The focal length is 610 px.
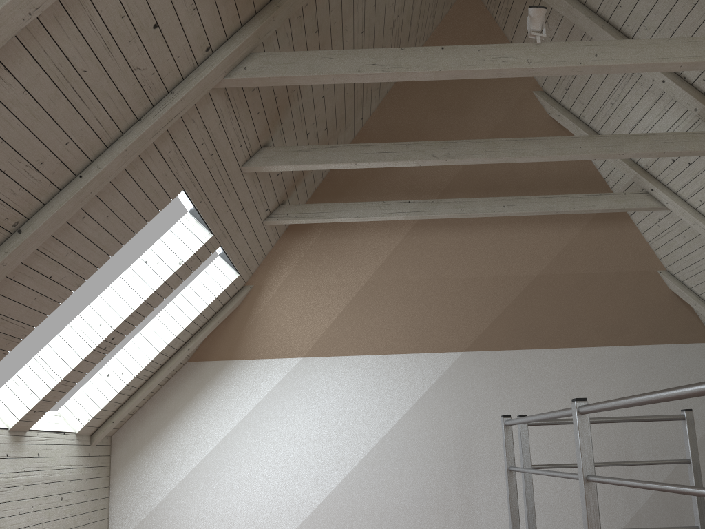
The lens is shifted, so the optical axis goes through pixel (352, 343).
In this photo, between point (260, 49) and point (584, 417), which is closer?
point (584, 417)

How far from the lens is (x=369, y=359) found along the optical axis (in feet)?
12.4

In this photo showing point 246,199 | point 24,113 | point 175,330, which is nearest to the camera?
point 24,113

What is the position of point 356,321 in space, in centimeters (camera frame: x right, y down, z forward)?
(3, -13, 369)

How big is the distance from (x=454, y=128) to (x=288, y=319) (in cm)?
144

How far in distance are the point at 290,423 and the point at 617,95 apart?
247cm

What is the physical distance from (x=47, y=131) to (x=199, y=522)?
263 centimetres

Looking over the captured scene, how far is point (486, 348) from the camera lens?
3.79 metres

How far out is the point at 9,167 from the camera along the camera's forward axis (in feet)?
5.10

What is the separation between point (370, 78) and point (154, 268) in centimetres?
135

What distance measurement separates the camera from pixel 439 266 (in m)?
3.54

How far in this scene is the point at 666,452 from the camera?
12.1ft

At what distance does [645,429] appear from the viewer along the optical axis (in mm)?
3707

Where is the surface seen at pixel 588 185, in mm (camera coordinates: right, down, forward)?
(1306, -870, 3343)

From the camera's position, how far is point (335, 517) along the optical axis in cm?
363

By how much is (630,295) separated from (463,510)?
1640 mm

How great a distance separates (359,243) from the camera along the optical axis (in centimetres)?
347

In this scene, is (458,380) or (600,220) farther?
(458,380)

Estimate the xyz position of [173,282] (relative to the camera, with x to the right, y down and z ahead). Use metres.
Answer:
(-0.83, -0.28, 2.80)

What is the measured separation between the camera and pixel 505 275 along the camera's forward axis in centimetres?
357

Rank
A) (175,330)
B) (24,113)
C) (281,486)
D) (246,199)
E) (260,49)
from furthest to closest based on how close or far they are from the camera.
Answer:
(281,486), (175,330), (246,199), (260,49), (24,113)

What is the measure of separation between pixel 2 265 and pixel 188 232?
42.9 inches
